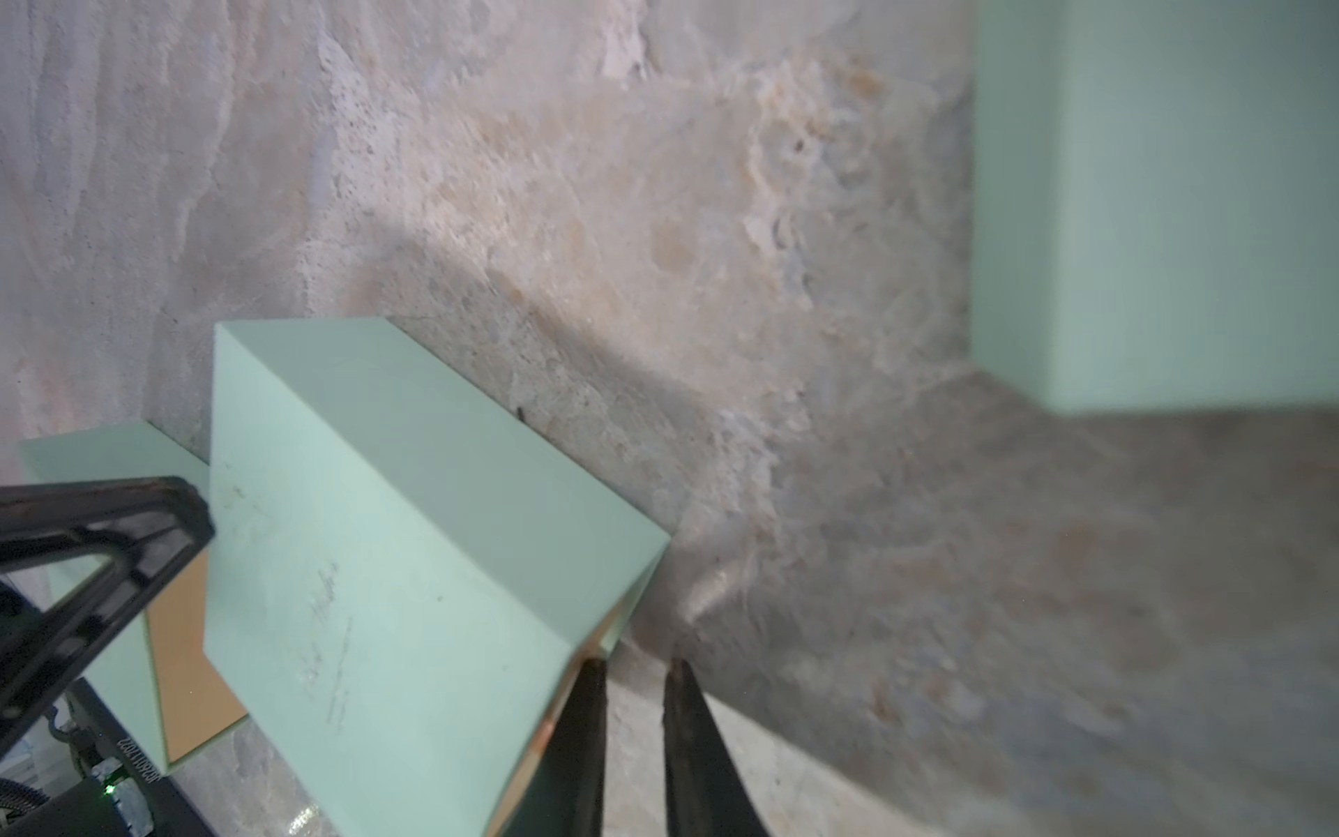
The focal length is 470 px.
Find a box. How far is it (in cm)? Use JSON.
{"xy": [429, 565], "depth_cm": 8.2}
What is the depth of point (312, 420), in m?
0.090
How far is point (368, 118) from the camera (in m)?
0.113
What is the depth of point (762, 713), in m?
0.094
